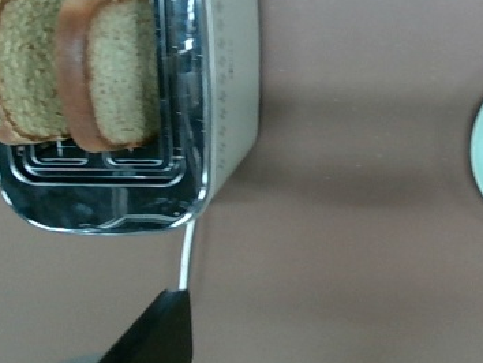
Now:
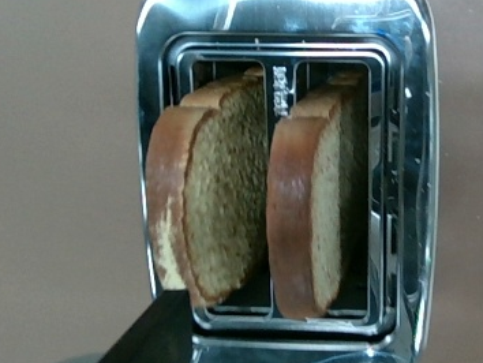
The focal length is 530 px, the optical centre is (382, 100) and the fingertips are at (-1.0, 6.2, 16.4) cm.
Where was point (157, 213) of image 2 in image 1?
out of view
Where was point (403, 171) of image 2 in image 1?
[178, 44]
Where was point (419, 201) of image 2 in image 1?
[194, 67]
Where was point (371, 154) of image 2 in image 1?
[155, 33]
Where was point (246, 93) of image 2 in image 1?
out of view
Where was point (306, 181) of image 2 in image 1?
[83, 36]
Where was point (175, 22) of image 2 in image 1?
out of view
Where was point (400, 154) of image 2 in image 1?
[175, 31]
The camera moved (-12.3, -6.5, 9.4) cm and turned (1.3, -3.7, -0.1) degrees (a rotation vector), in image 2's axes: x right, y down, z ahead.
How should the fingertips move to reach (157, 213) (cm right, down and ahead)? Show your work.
In image 1: out of view, so can't triangulate
Depth ≈ 22.3 cm
Right of the camera = (x - centre x) × depth / focal length = (157 - 382) × 22.3 / 530 = -9.5 cm
Down from the camera = (y - centre y) × depth / focal length = (213 - 100) × 22.3 / 530 = 4.8 cm
Offset = (right, down, depth) - fingertips = (-9.5, 4.8, 22.3) - (-1.0, 6.2, 16.4) = (-8.5, -1.4, 5.9) cm
Between the fingers? no
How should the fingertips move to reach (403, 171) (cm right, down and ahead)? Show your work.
In image 1: (178, 44)
Lens distortion: small
Without the rotation = (178, 44) rotated by (-1.3, 3.7, 0.1) degrees = (217, 57)
Shift in x = 217 - 403 = -186 px
Pixels from centre = 217 - 382 = -165 px
Depth = (focal length × move right - pixels from centre × move ahead) / shift = (530 × (-12.3) - (-165) × 9.4) / (-186) = (-6519 - (-1551)) / (-186) = -4968 / (-186) = 26.7 cm
Right of the camera = (x - centre x) × depth / focal length = (403 - 382) × 26.7 / 530 = 1.1 cm
Down from the camera = (y - centre y) × depth / focal length = (171 - 100) × 26.7 / 530 = 3.6 cm
Offset = (right, down, depth) - fingertips = (1.1, 3.6, 26.7) - (-1.0, 6.2, 16.4) = (2.1, -2.6, 10.3) cm
Between the fingers? no
